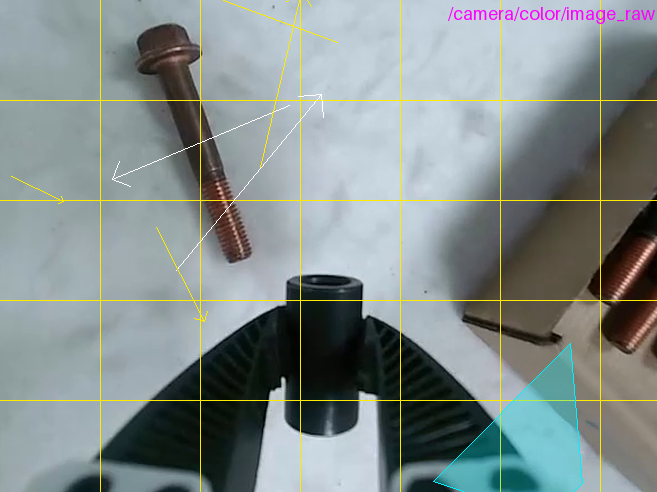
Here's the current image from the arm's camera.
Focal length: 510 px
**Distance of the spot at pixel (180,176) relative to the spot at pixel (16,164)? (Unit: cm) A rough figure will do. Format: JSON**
{"estimate_cm": 5}

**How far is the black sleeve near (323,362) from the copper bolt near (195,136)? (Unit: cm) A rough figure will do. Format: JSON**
{"estimate_cm": 8}

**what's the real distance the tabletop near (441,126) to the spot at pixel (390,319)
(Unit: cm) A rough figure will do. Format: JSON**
{"estimate_cm": 7}

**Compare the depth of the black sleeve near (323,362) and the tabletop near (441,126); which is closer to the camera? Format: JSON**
{"estimate": "black sleeve"}

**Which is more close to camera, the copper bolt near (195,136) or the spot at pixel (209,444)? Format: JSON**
{"estimate": "spot at pixel (209,444)"}

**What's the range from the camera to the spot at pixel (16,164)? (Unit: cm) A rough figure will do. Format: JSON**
{"estimate_cm": 15}

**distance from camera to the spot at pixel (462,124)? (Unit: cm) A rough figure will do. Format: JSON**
{"estimate_cm": 18}

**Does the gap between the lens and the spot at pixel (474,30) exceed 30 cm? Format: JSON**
{"estimate": false}

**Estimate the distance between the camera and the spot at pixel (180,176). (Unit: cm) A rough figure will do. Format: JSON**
{"estimate_cm": 16}

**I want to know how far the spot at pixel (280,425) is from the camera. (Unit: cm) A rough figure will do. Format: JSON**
{"estimate_cm": 17}

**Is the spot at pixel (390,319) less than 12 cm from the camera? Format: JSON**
{"estimate": false}

